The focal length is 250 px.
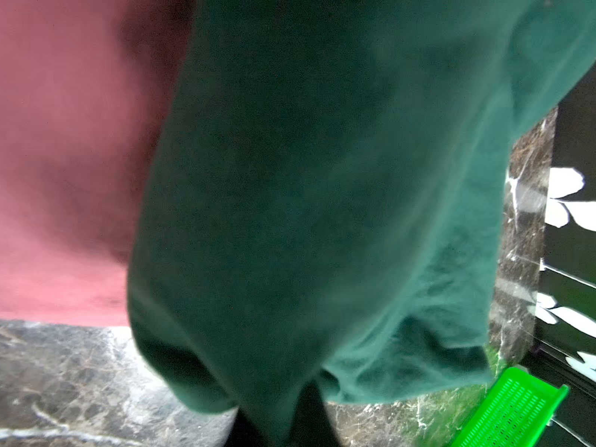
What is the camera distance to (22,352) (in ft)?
0.34

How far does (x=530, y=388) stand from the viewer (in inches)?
26.51

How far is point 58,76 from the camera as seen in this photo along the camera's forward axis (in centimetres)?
6.4

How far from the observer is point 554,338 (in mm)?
753

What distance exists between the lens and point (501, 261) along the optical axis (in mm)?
413

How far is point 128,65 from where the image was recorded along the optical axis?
0.236 ft

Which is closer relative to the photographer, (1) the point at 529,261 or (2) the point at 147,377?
(2) the point at 147,377

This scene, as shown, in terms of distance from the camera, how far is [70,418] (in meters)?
0.13

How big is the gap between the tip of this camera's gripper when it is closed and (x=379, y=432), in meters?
0.40

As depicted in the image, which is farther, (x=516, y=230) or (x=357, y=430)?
(x=516, y=230)

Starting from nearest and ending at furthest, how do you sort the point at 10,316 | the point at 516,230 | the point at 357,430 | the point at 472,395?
the point at 10,316
the point at 357,430
the point at 516,230
the point at 472,395

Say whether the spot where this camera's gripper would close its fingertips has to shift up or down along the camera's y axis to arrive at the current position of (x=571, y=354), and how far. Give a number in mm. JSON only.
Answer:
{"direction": "down", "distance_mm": 282}

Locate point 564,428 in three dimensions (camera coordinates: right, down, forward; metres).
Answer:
(0.736, 0.535, 0.781)

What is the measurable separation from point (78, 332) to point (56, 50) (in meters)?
0.12

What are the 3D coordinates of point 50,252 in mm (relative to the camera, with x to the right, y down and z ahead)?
(-89, 10, 82)

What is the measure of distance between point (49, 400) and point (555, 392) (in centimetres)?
94.5

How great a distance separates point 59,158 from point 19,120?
13 millimetres

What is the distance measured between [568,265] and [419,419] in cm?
40.2

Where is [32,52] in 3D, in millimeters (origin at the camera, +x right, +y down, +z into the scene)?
(-71, -43, 60)

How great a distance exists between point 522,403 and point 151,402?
86.7cm

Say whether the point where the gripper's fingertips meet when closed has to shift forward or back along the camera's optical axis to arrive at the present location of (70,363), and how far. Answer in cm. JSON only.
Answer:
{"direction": "forward", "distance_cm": 2.1}

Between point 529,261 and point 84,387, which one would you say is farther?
point 529,261

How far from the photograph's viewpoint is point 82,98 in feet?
0.23

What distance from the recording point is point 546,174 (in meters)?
0.39

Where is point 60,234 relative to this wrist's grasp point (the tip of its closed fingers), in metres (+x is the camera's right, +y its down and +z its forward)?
(-0.075, -0.045, -0.015)

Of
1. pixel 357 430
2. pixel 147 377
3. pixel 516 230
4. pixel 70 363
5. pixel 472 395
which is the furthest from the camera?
pixel 472 395

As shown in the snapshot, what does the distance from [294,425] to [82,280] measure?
9.5 cm
